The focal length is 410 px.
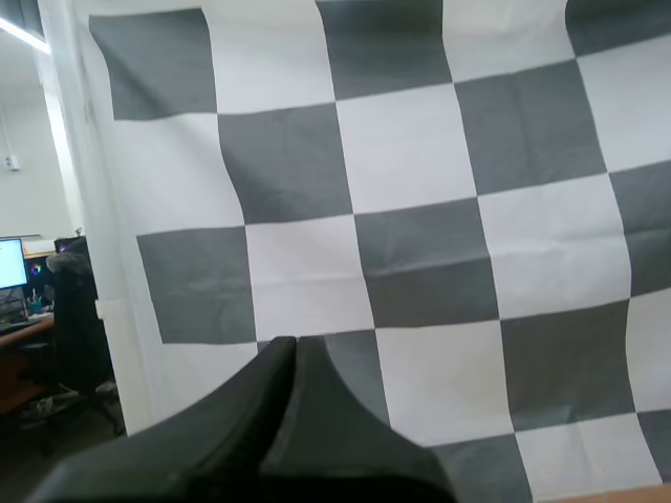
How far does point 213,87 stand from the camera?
1.800 ft

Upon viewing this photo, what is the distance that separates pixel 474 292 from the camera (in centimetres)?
50.3

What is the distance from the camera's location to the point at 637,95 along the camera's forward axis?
495 mm

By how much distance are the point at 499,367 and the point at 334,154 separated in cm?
34.4

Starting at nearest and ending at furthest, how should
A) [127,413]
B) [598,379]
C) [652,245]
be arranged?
[652,245] < [598,379] < [127,413]

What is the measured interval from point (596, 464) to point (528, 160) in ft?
1.271

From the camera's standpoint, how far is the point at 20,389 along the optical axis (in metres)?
2.920

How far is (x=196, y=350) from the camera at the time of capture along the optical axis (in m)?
0.553

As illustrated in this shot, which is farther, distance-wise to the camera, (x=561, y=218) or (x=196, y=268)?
(x=196, y=268)

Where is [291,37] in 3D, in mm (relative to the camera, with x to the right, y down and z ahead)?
(-69, -292, 552)

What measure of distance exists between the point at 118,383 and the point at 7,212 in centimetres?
414.5

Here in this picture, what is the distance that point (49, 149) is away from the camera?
12.043ft

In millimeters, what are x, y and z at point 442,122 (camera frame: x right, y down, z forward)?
(129, -167, 526)

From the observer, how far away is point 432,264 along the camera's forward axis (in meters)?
0.508

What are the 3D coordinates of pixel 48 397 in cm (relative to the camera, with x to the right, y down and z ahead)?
(-224.6, 112.3, 307.9)

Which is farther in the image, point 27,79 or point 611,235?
point 27,79

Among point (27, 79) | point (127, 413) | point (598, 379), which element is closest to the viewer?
point (598, 379)

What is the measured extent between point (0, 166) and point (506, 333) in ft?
15.267

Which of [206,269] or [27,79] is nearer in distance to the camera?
[206,269]

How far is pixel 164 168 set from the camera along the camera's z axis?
55.2 centimetres

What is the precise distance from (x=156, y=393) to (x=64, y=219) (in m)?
3.830

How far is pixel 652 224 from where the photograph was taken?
47.5cm

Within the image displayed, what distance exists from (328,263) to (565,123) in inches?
13.64
